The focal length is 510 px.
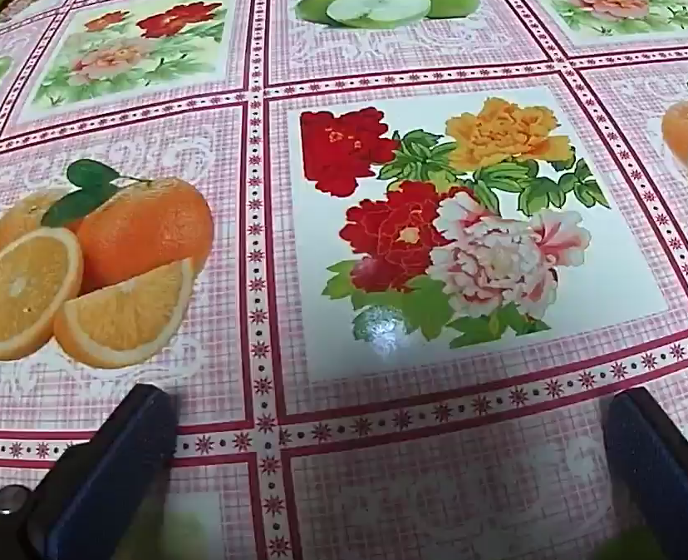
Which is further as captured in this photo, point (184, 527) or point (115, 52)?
point (115, 52)

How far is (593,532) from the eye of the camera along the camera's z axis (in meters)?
0.094

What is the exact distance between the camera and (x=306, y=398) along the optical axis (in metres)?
0.118

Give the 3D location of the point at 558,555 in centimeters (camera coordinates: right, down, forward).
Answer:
(4.5, 6.1, 9.3)

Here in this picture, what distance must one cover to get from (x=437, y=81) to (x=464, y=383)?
4.56 inches

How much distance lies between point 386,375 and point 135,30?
20.7cm

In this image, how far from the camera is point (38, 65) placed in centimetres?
20.8

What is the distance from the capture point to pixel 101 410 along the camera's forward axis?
11.8cm

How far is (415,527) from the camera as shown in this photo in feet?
0.329

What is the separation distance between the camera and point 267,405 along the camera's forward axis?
117 millimetres

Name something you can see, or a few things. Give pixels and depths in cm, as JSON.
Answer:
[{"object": "glossy floral tablecloth", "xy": [445, 33], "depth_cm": 19.6}]

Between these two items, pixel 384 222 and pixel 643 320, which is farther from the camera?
pixel 384 222

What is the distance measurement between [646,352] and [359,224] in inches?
3.40

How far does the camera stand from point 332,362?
0.122m

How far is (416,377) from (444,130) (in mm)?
87

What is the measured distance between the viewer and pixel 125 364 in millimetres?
124

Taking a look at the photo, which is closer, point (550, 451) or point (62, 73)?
point (550, 451)

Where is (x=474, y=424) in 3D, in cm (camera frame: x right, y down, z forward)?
(2.9, 3.3, 11.1)
